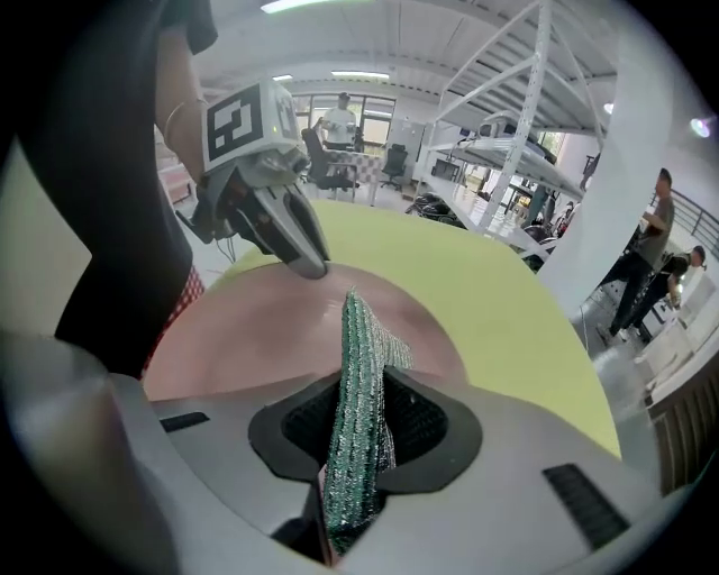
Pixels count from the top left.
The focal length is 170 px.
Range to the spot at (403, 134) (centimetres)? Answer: The camera is 356.4 cm from the spot at (403, 134).
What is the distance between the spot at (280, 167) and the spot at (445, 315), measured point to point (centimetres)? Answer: Approximately 24.9 cm.
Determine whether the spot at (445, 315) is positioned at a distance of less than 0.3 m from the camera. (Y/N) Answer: Y
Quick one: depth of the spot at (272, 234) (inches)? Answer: Somewhere near 5.4 in.
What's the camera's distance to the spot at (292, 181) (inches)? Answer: 6.2 in.
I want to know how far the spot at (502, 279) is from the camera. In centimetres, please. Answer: The camera is 29.2 cm from the spot at (502, 279).
